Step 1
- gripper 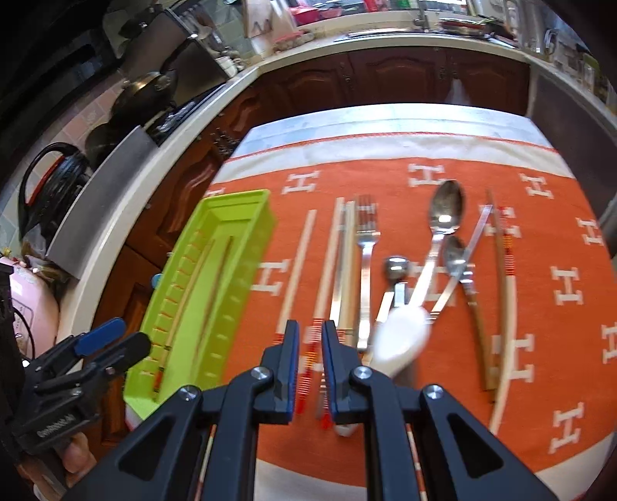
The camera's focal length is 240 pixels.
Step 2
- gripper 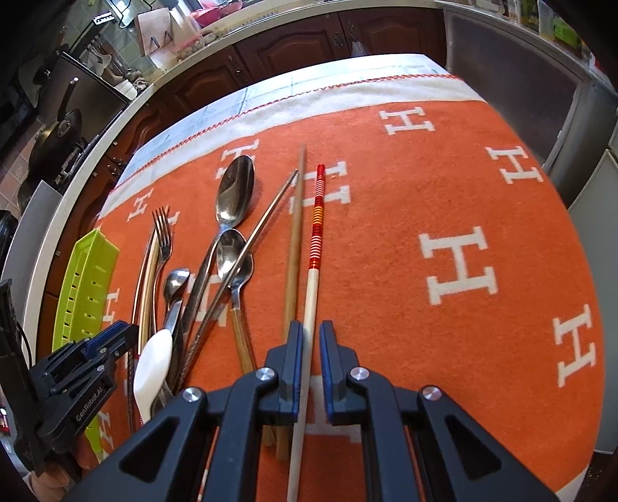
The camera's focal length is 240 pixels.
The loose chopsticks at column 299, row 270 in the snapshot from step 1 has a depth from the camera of 250 millimeters.
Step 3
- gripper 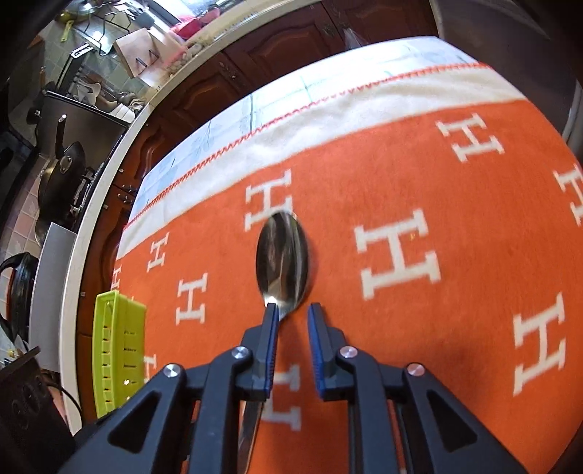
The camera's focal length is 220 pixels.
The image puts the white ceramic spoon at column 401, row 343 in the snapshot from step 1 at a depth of 155 millimeters.
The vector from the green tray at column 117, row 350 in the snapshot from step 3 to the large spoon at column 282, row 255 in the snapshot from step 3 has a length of 221 millimeters.
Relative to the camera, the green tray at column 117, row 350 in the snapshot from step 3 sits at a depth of 172 millimeters.
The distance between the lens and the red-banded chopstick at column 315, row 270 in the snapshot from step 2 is 143 millimeters.
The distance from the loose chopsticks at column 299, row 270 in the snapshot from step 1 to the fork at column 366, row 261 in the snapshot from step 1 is 71 millimeters.
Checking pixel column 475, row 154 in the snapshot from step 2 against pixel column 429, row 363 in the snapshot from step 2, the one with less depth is pixel column 429, row 363 in the snapshot from step 2.
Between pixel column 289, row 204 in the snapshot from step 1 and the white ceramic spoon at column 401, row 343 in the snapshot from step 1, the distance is 223 millimeters.
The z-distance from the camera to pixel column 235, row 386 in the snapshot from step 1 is 70 millimeters.
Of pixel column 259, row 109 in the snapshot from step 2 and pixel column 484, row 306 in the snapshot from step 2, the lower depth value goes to pixel column 484, row 306 in the snapshot from step 2.
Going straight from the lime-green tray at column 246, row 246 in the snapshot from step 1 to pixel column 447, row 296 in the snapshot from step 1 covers 201 millimeters.
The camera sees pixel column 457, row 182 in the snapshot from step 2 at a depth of 140 millimeters.
